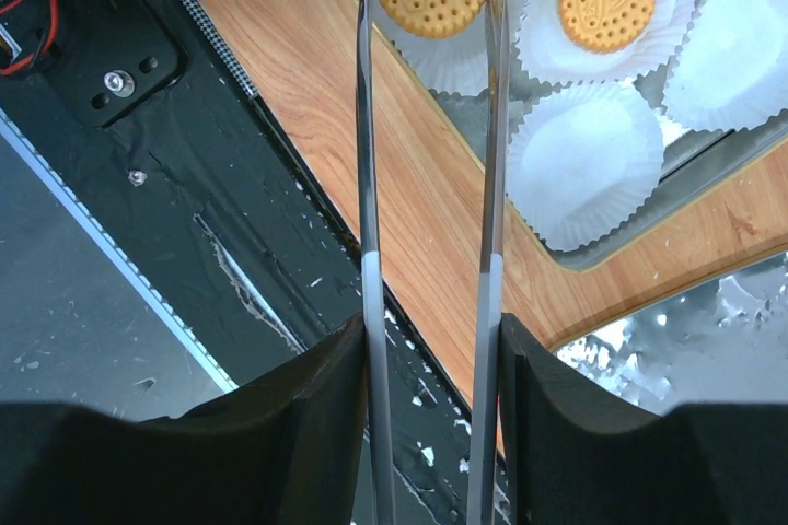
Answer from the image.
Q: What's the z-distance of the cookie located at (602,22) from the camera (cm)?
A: 23.1 cm
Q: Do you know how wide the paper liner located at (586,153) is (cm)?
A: 8.7 cm
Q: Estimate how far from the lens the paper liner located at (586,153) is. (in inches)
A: 10.0 in
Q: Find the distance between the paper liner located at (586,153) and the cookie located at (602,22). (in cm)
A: 6.4 cm
